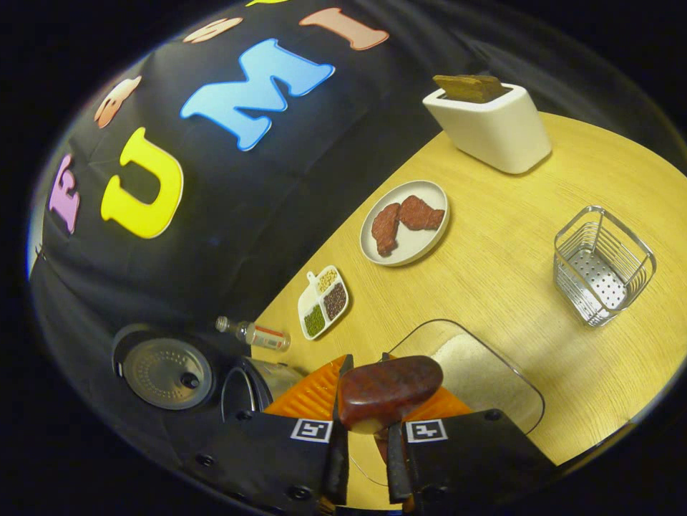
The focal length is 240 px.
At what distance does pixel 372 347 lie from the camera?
35.0cm

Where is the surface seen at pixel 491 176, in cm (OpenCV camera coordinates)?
(25.6, -16.6, 31.8)

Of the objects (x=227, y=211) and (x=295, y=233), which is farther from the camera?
(x=295, y=233)

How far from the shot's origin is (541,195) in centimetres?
23.1

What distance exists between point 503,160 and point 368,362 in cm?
42.7

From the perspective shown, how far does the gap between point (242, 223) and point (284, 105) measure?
15.16 inches

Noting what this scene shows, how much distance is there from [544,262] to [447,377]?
0.209m

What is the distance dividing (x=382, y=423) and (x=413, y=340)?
26.1cm

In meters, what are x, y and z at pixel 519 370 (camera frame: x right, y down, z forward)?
(0.193, 0.145, 0.170)

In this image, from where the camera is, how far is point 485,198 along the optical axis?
31.3 cm

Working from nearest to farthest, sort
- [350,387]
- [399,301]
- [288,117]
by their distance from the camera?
[350,387], [399,301], [288,117]

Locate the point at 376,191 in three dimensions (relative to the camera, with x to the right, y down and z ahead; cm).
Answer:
(8.4, -19.8, 57.8)

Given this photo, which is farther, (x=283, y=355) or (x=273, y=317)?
(x=273, y=317)

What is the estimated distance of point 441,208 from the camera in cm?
36.6

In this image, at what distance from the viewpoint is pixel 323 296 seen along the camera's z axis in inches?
19.43

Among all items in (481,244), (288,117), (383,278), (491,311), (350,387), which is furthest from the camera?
(288,117)

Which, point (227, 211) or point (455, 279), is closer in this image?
point (455, 279)

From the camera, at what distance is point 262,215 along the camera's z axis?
607mm

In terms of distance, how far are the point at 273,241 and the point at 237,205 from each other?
0.531 feet

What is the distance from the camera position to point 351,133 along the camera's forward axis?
535mm

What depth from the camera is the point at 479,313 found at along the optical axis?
24.8 cm

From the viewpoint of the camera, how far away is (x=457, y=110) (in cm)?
24.6

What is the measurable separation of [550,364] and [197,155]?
2.697 ft
